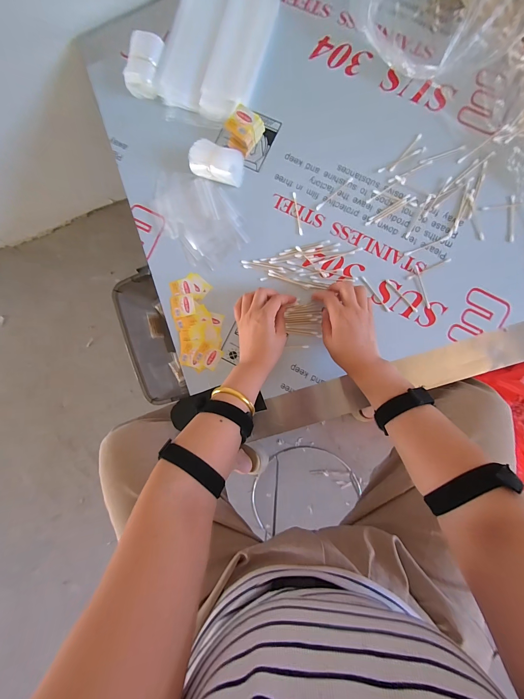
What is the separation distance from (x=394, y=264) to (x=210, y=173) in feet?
1.098

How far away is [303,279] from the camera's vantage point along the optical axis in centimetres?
48.7

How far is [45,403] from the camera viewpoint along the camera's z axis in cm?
100.2

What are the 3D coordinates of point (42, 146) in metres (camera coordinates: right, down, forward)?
(-0.588, -0.543, 0.772)

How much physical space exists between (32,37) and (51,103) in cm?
12.2

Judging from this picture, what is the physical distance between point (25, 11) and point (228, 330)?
2.432ft

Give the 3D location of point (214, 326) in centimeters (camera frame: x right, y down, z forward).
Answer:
(-8.3, -4.1, 50.5)

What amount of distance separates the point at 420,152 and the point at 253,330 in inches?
15.46

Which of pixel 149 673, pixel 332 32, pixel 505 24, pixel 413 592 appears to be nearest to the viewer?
pixel 149 673

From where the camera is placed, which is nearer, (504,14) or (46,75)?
(504,14)

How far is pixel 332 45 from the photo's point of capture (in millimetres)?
472

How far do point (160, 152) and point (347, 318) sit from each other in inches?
17.02

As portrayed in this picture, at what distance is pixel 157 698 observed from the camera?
16.6 centimetres

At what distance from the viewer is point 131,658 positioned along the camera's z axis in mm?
172

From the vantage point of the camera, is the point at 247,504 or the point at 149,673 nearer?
the point at 149,673

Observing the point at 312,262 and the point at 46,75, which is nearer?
the point at 312,262

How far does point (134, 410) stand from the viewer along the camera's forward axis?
3.260 feet

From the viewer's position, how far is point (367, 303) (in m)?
0.430

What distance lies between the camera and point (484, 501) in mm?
267

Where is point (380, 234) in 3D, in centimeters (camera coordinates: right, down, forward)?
(19.4, -18.8, 47.2)

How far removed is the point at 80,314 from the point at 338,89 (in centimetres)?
96.5

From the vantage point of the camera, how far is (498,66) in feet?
1.419

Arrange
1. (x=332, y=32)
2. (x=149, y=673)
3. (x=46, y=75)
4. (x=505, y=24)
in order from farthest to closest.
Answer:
(x=46, y=75) > (x=332, y=32) > (x=505, y=24) > (x=149, y=673)
